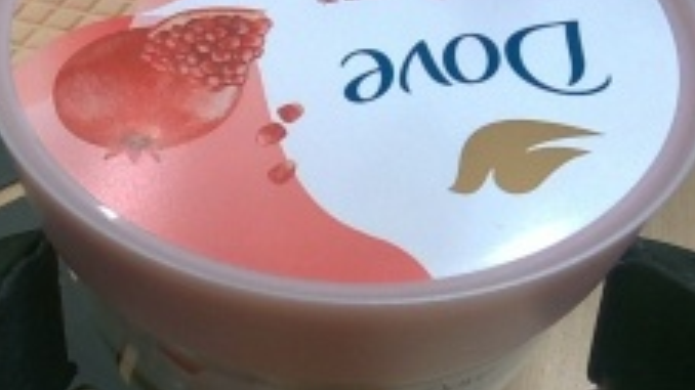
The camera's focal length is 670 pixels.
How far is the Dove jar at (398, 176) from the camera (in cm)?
6.8
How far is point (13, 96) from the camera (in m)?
0.072
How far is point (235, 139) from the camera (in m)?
0.069
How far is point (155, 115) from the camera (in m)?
0.071
